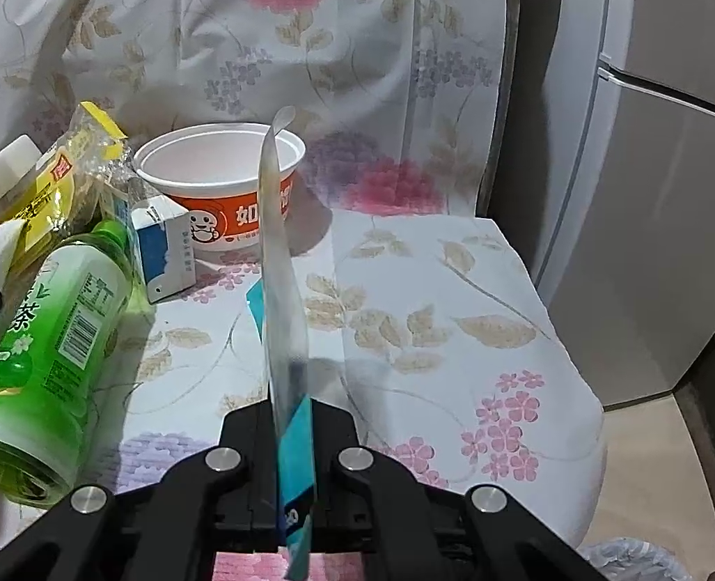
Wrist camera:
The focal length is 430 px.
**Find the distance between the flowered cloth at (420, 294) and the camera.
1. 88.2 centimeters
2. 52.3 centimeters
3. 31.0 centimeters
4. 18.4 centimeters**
3

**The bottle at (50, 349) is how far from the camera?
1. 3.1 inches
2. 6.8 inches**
2

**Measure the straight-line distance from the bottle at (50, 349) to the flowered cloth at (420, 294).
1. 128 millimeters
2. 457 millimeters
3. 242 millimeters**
3

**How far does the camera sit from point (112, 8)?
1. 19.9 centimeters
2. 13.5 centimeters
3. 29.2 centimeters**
3

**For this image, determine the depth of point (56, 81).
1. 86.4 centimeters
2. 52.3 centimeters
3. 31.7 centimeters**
3

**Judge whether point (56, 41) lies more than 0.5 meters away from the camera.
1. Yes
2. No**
2

